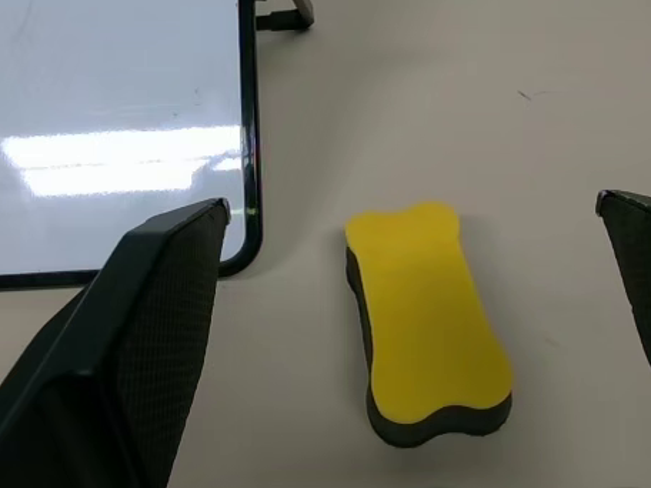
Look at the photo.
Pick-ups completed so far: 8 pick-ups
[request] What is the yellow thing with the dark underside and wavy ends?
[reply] A whiteboard eraser
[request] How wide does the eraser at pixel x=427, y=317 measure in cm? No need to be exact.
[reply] I'd estimate 3 cm.
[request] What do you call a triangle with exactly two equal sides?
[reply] It is called an isosceles triangle.
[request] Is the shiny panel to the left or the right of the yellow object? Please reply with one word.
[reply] Left
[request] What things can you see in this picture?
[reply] I can see a yellow and black eraser, part of a black-framed whiteboard, and the black gripper fingers on a pale surface.
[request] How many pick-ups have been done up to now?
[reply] 8 pick-ups
